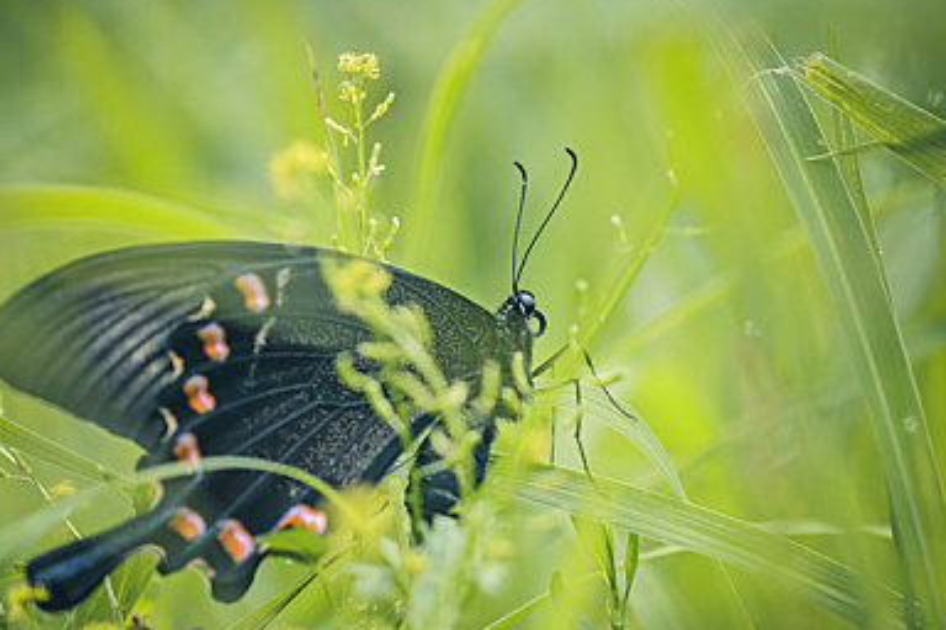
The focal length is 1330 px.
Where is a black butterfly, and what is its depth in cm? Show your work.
Location: (232, 387)
Endpoints: (16, 387), (528, 353)
Size in pixels = √((528 - 16)² + (387 - 353)²) = 513 px
Real size ≈ 5.6 cm
Depth = focal length × real size / size in pixels = 1330 × 5.6 / 513 = 14.5 cm
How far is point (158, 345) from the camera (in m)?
0.145
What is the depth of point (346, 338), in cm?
15.3
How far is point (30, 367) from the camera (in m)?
0.140
